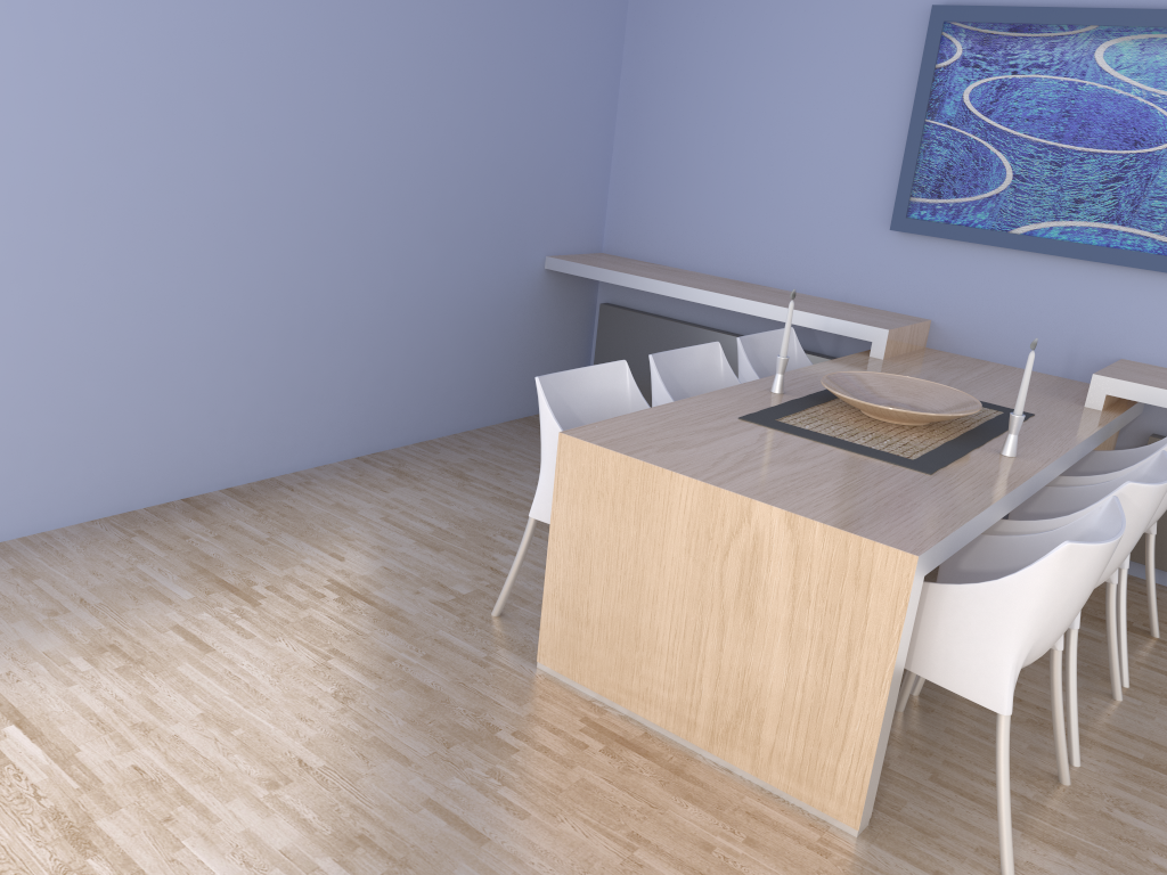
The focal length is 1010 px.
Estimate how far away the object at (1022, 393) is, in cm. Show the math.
Edge pixels: (1037, 338), (1008, 457)
Actual size ≈ 34.9 cm
Apparent size = √((1037 - 1008)² + (457 - 338)²) = 122 px
Depth = focal length · actual size / apparent size = 1010 · 34.9 / 122 = 288.9 cm
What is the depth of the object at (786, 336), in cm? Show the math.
Edge pixels: (792, 292), (776, 394)
Actual size ≈ 33.9 cm
Apparent size = √((792 - 776)² + (394 - 292)²) = 103 px
Depth = focal length · actual size / apparent size = 1010 · 33.9 / 103 = 332.4 cm
